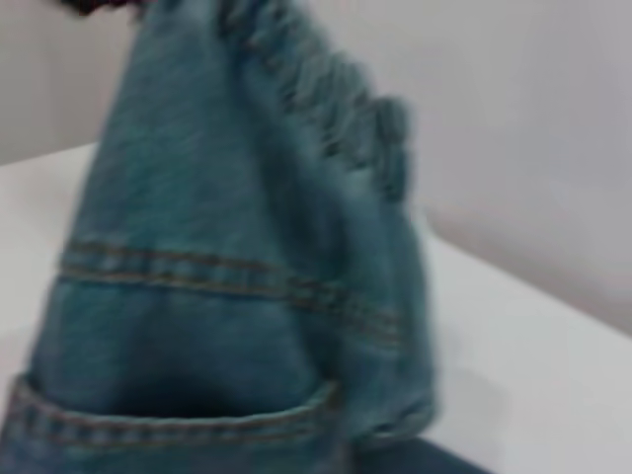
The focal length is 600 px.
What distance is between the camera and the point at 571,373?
0.360 meters

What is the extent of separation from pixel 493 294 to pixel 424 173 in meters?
0.135

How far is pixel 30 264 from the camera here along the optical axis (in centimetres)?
48.1

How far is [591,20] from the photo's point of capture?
363mm

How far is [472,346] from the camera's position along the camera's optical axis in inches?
15.06

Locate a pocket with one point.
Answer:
[178, 414]

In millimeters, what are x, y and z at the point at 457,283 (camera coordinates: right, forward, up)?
(100, 446, -34)

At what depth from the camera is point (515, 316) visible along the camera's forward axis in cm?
41.0

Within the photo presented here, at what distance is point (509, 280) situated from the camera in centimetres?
45.0

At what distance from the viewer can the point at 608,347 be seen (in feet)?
1.250

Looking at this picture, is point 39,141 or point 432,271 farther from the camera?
point 39,141

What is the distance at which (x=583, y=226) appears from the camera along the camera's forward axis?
16.27 inches

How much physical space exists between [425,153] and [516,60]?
11.9 centimetres

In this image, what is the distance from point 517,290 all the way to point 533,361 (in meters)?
0.079

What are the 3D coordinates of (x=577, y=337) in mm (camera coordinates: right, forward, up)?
(164, 390, -64)

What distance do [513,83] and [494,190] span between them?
0.083 metres

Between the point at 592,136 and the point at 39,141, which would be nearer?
the point at 592,136

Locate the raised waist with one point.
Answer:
[336, 110]
